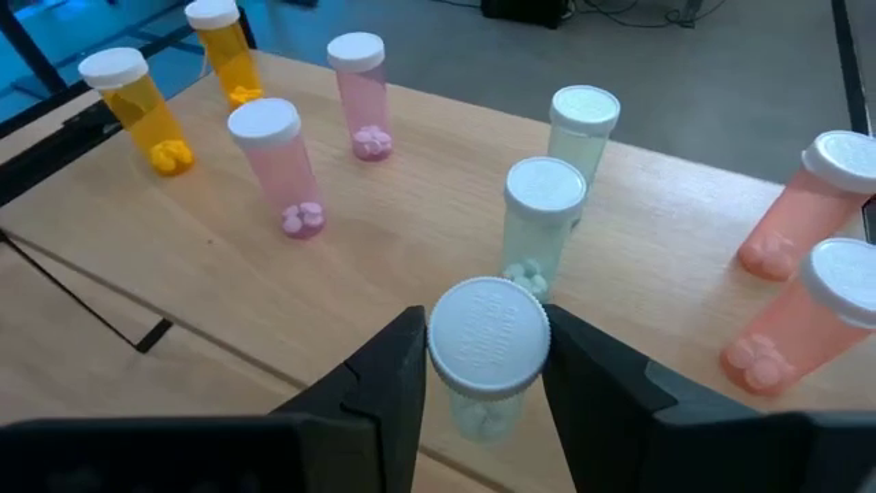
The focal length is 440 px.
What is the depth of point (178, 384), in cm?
31.9
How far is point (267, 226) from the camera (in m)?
0.217
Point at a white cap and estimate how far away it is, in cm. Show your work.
Position in the image: (487, 337)
Endpoints: (488, 277), (488, 399)
Size in the image = 399 − 277 = 122 px
True size ≈ 2.7 cm
Depth = focal length × true size ÷ size in the image = 440 × 2.7 ÷ 122 = 9.7 cm
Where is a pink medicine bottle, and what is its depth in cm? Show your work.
Position in the image: (357, 54)
Endpoints: (354, 33), (365, 161)
Size in the image = √((365 − 354)² + (161 − 33)²) = 128 px
True size ≈ 6.4 cm
Depth = focal length × true size ÷ size in the image = 440 × 6.4 ÷ 128 = 22.0 cm
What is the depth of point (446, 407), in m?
0.160
